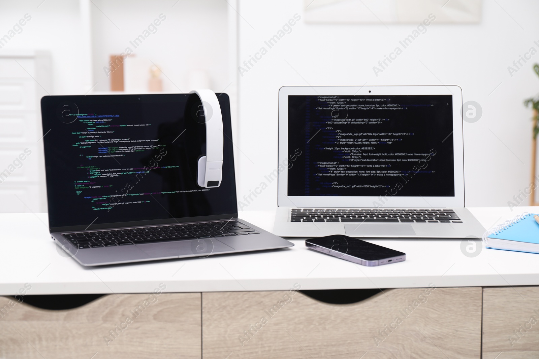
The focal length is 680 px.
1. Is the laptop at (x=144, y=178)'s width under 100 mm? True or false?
False.
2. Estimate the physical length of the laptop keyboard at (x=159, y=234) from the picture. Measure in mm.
265
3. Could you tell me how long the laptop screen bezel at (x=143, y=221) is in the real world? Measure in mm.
280
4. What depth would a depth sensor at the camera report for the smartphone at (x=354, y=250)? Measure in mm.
889
